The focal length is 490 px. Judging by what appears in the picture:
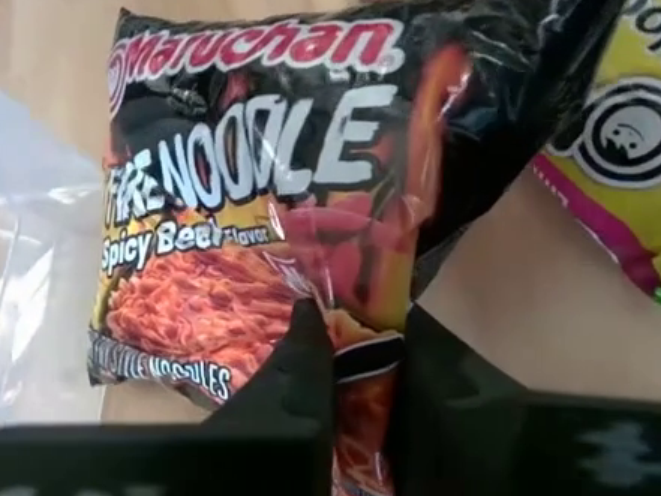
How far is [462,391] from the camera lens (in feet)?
0.213

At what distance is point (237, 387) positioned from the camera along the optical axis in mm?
118

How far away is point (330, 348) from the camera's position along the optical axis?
7.9 centimetres

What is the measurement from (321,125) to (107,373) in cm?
10.7

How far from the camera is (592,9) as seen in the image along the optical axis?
0.080 meters

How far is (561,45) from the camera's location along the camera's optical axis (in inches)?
3.18

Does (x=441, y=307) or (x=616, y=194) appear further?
(x=441, y=307)

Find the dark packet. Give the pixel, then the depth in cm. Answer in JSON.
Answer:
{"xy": [294, 201], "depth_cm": 9.6}

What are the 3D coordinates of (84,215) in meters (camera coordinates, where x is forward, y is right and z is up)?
(0.208, -0.110, 0.015)

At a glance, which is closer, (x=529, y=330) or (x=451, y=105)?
(x=451, y=105)

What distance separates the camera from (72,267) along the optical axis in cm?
20.2

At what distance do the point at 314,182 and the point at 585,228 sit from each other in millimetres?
67

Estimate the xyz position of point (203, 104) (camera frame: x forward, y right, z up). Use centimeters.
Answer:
(11.3, -3.0, 3.4)

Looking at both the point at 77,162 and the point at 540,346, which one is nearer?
the point at 540,346

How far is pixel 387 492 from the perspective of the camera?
8.2 centimetres

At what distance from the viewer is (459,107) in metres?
0.082

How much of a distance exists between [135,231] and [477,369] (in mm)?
98

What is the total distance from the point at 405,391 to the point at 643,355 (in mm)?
78
